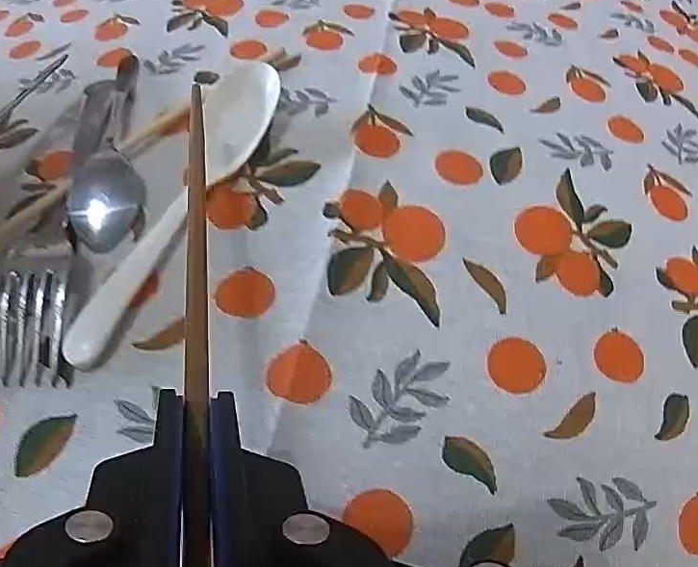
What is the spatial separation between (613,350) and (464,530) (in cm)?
8.6

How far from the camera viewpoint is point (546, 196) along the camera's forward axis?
24.3cm

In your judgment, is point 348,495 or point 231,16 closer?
point 348,495

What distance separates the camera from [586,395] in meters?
0.188

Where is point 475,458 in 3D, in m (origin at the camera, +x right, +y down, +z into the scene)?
(0.040, 0.052, 0.174)

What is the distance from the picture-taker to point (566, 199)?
0.797 feet

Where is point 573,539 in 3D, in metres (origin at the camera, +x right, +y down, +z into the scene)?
(0.072, 0.075, 0.159)

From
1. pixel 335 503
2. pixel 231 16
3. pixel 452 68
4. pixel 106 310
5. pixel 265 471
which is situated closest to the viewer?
pixel 265 471

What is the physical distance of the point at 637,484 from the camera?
0.170 meters

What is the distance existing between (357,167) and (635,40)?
241 millimetres

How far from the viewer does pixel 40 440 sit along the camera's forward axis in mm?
164

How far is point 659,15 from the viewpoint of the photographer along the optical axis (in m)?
0.371

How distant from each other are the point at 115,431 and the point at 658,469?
0.585ft

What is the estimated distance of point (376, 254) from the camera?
0.718 feet

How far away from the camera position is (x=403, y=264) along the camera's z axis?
0.217 metres

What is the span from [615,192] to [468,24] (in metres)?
0.147

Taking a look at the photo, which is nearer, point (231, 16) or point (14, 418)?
point (14, 418)
